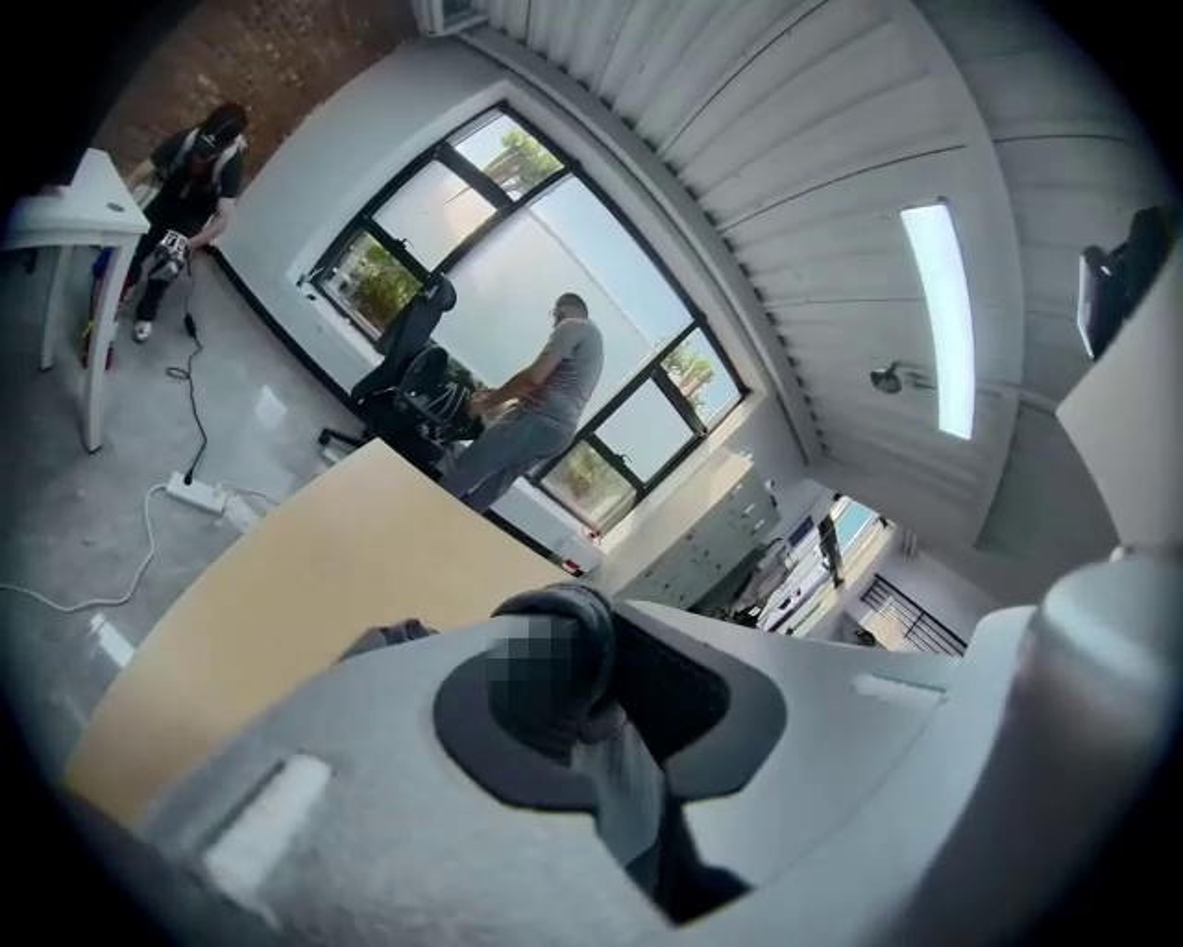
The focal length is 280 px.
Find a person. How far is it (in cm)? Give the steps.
Position in the image: (548, 398)
Edge pixels: (503, 385), (568, 439)
Span in the image = sqrt((568 - 503)^2 + (439 - 385)^2) = 85 px
Actual span: about 40.2 cm
Depth = focal length * actual span / span in the image = 280 * 40.2 / 85 = 132.4 cm
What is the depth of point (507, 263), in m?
1.773
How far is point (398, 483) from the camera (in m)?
0.516
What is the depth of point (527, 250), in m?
1.772
